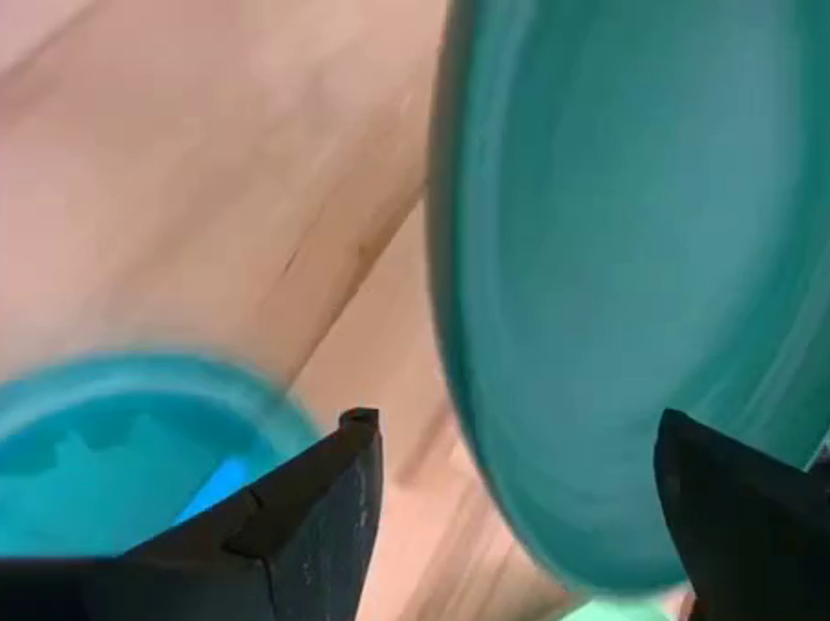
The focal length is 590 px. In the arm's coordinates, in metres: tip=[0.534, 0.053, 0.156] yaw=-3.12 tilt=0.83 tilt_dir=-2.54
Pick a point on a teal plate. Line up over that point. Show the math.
Teal plate: at (55, 455)
Where the gripper would land: (220, 398)
Offset right in the image ≈ -0.052 m
Offset up in the image ≈ -0.018 m
Image right, in the arm's axes = (cos(yaw), sin(yaw)) = (cos(-3.12), sin(-3.12)) = (-1.000, -0.022)
Image up, in the arm's axes = (-sin(yaw), cos(yaw)) = (0.022, -1.000)
Move = offset right · image right + offset up · image up = -0.052 · (-1.000, -0.022) + (-0.018) · (0.022, -1.000) = (0.052, 0.019) m
Target = tip + move = (0.534, 0.053) + (0.052, 0.019) = (0.586, 0.072) m
Distance to move = √(0.052² + 0.019²) = 0.055 m
Already lined up (within 0.02 m)? 0.055 ≥ 0.02, so no
